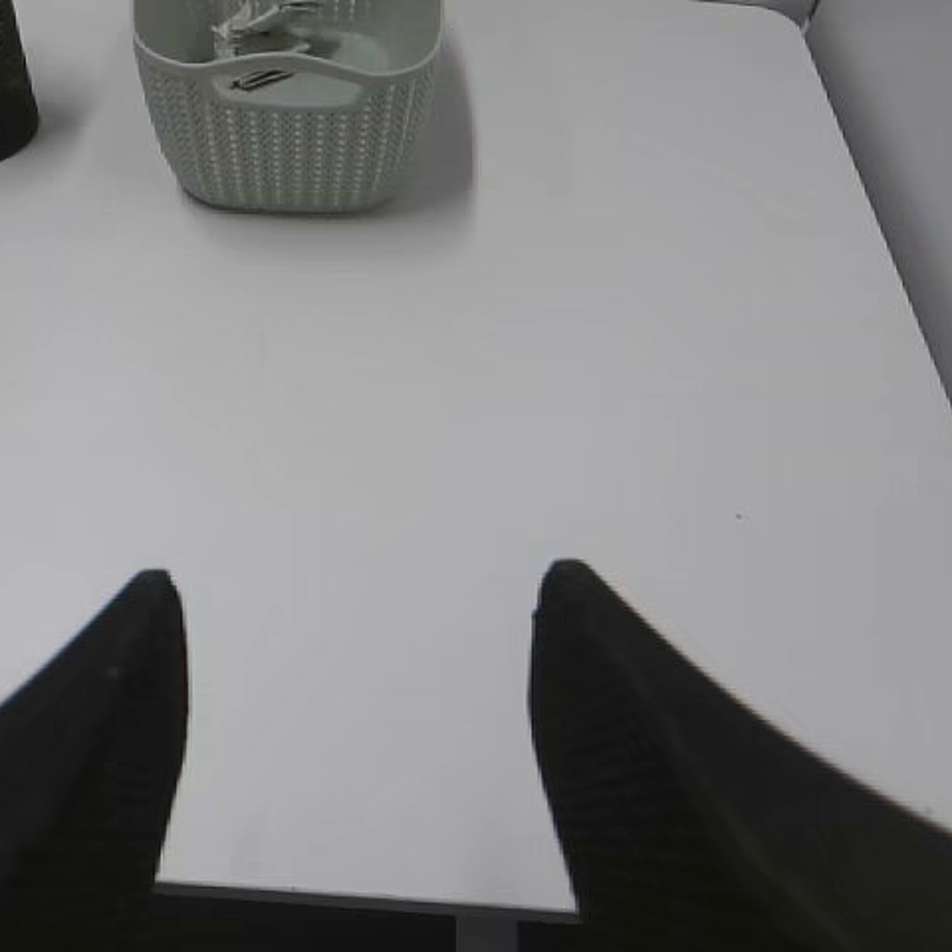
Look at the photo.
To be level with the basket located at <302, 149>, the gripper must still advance 377 mm.
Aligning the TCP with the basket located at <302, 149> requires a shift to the left.
